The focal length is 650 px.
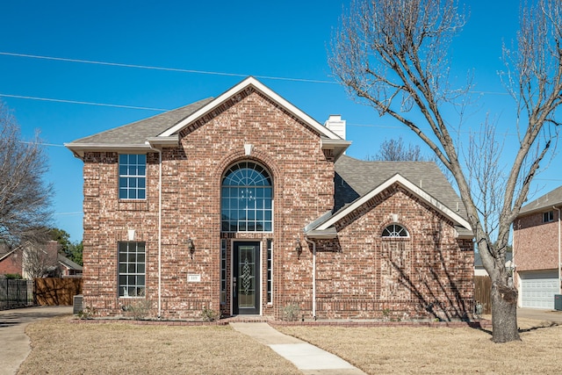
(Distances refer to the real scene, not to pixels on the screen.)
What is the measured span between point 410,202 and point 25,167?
17.3 meters

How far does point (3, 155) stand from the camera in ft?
97.9

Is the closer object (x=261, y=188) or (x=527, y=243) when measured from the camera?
(x=261, y=188)

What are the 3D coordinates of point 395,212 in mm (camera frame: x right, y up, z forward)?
(3841, -824, 21812)

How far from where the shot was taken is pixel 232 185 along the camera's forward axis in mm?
22500

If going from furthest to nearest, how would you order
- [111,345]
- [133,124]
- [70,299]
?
[70,299] → [133,124] → [111,345]

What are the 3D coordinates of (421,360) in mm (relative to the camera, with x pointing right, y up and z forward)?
(2818, -3481, 13094)

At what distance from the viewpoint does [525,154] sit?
16953mm

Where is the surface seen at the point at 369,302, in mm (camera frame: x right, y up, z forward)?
(2907, -3789, 21438)

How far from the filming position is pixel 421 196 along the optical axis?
21.8 meters

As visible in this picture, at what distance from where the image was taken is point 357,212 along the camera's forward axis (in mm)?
21641

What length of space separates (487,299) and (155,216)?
626 inches

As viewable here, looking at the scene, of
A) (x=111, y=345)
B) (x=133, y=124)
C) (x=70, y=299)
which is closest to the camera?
(x=111, y=345)

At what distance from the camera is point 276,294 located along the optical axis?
21734 millimetres

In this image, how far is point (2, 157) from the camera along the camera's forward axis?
2995cm

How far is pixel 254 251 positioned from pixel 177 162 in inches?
158

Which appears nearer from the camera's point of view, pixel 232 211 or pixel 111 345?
pixel 111 345

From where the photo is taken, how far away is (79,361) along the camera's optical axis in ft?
42.1

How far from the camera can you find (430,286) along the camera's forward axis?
858 inches

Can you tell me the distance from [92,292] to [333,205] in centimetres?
857

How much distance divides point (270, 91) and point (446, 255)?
811 centimetres

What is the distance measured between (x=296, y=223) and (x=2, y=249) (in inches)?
1778

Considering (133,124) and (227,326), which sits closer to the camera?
(227,326)
